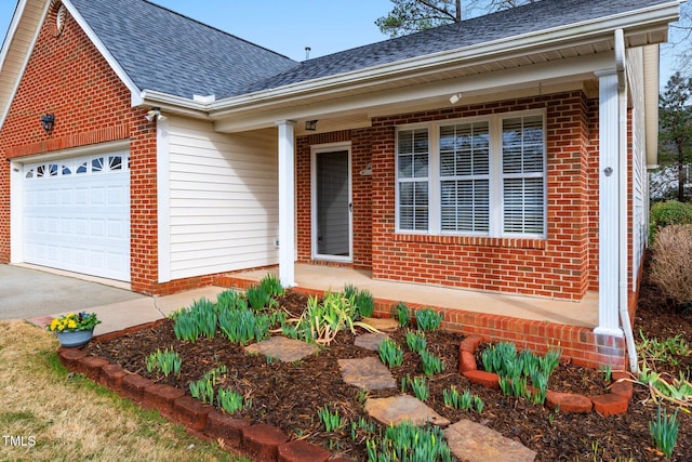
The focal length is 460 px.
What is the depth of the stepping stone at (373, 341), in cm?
461.3
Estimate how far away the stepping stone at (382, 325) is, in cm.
514.5
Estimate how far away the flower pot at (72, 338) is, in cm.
452.0
